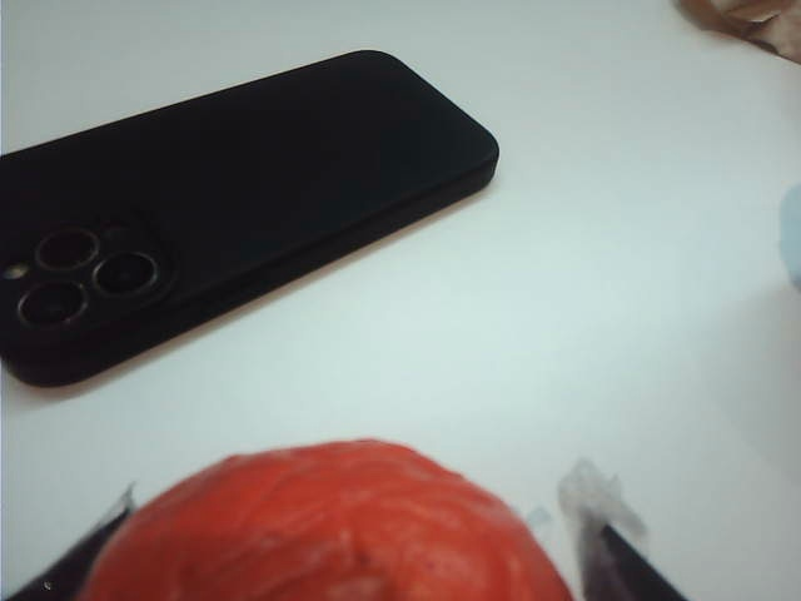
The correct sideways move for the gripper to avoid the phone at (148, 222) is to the right.
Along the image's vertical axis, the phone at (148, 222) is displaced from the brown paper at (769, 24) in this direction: down.
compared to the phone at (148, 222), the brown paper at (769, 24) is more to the right in this shot.
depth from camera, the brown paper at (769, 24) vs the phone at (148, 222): farther
